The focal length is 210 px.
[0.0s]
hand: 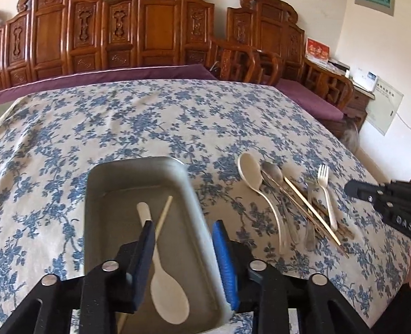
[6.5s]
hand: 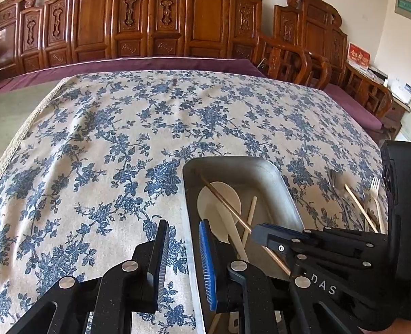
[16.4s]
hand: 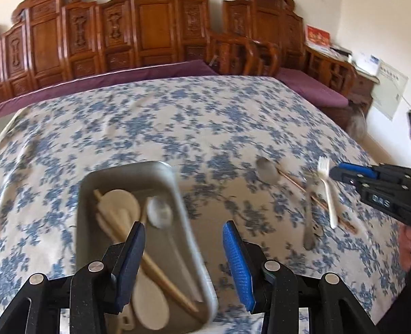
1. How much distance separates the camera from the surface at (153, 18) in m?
around 1.012 m
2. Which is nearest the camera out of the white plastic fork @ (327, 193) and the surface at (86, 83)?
the white plastic fork @ (327, 193)
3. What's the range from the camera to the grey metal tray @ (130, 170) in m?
around 0.264 m
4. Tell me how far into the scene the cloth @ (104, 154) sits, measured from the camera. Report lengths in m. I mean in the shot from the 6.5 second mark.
around 0.305 m
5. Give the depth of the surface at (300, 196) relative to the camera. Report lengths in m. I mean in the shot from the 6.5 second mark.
around 0.302 m
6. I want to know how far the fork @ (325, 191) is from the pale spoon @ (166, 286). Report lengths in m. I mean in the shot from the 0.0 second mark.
around 0.321 m
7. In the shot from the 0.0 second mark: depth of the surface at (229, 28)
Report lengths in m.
around 1.188 m
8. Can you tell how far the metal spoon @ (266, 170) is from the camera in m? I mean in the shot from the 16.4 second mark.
around 0.338 m
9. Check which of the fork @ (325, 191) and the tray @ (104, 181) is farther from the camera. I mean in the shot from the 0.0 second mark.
the fork
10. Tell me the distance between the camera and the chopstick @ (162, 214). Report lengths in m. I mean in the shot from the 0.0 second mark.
around 0.258 m
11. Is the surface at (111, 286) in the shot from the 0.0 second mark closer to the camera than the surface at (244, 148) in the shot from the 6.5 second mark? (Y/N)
Y
